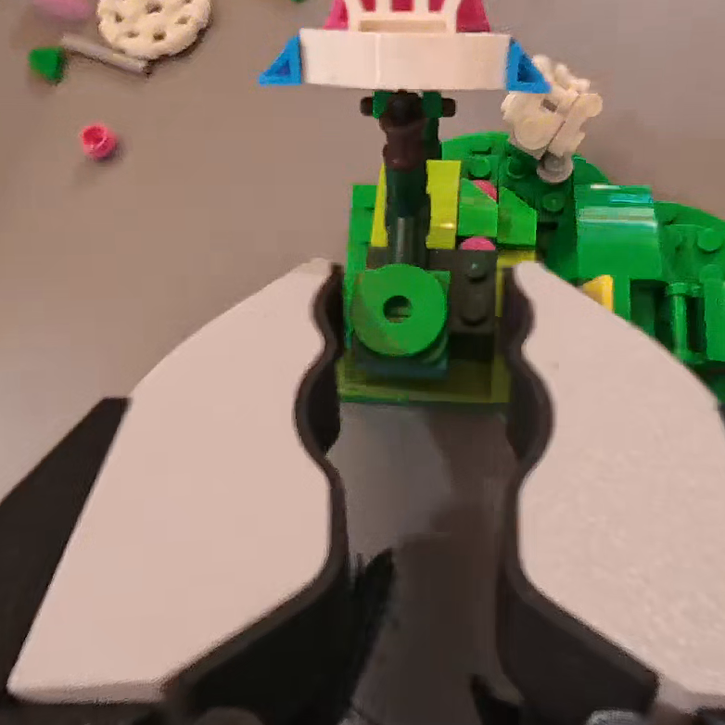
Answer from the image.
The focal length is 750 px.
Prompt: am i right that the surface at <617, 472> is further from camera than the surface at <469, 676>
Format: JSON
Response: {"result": false}

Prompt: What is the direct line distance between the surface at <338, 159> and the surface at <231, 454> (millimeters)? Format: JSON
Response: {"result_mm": 107}

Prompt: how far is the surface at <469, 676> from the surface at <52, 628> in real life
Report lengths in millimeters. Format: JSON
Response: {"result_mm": 96}

